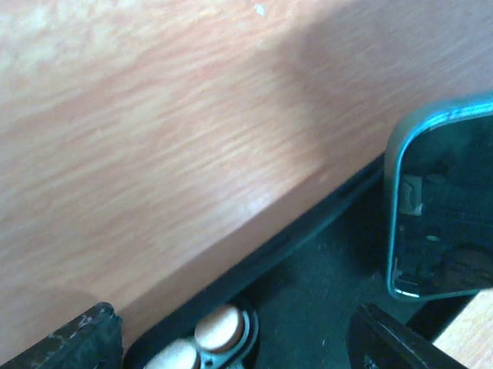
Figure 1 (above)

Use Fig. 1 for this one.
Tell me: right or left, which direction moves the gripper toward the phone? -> right
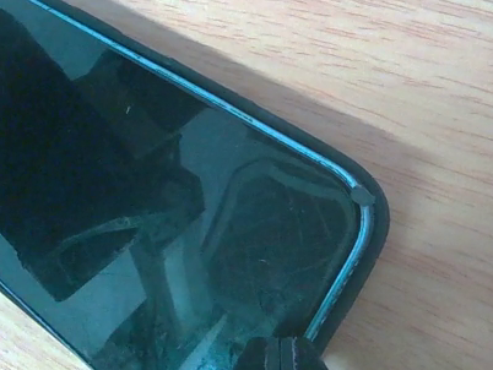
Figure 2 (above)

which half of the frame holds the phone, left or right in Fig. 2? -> left
